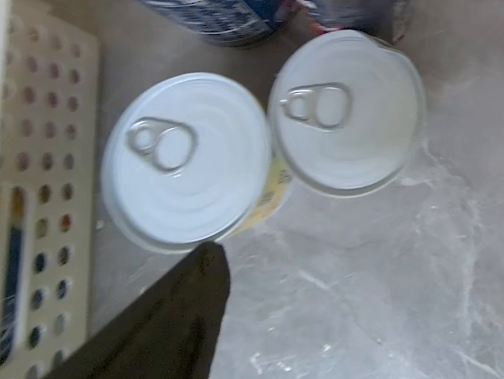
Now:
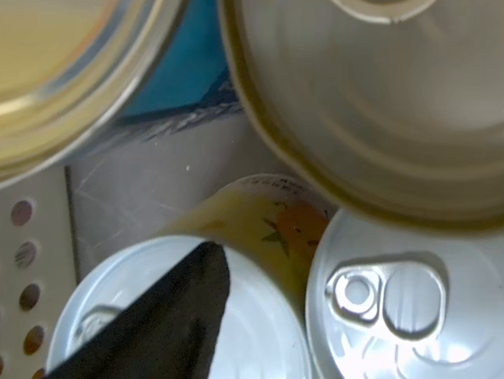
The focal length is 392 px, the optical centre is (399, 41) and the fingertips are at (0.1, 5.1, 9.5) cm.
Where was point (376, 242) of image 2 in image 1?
[310, 77]
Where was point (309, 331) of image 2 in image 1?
[270, 126]
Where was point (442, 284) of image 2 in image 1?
[347, 99]
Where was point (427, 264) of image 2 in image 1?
[339, 88]
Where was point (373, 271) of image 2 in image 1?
[308, 93]
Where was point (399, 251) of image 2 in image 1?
[323, 82]
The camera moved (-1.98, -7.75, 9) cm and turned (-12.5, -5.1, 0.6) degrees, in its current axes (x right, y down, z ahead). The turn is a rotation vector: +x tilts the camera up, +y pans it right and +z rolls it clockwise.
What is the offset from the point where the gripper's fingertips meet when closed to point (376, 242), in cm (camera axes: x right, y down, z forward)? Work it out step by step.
Match in image 1: (310, 77)
Lens distortion: small
Corrected for the turn = (310, 77) rotated by (12.5, 5.1, -0.6) degrees = (346, -8)
Disparity in y = -8 - 242 = -250 px
Pixels from centre = -8 - 41 = -49 px
Depth = (focal length * move down - pixels from centre * move ahead) / disparity = (392 * (-7.75) - (-49) * 9) / (-250) = (-3038 - (-441)) / (-250) = -2597 / (-250) = 10.4 cm
Right of the camera ~ -0.6 cm
Down from the camera ~ 5.0 cm
Offset = (right, down, depth) - fingertips = (-0.6, 5.0, 10.4) - (0.1, 5.1, 9.5) = (-0.7, -0.1, 0.9) cm
Is that point where the fingertips would close? maybe
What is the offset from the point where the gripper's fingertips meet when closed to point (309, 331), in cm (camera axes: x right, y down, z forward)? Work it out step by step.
Match in image 1: (270, 126)
Lens distortion: small
Corrected for the turn = (270, 126) rotated by (12.5, 5.1, -0.6) degrees = (311, 39)
Disparity in y = 39 - 331 = -292 px
Pixels from centre = 39 - 41 = -2 px
Depth = (focal length * move down - pixels from centre * move ahead) / disparity = (392 * (-7.75) - (-2) * 9) / (-292) = (-3038 - (-18)) / (-292) = -3020 / (-292) = 10.3 cm
Right of the camera ~ -2.4 cm
Down from the camera ~ 7.1 cm
Offset = (right, down, depth) - fingertips = (-2.4, 7.1, 10.3) - (0.1, 5.1, 9.5) = (-2.5, 2.0, 0.8) cm
Is that point where the fingertips would close? no
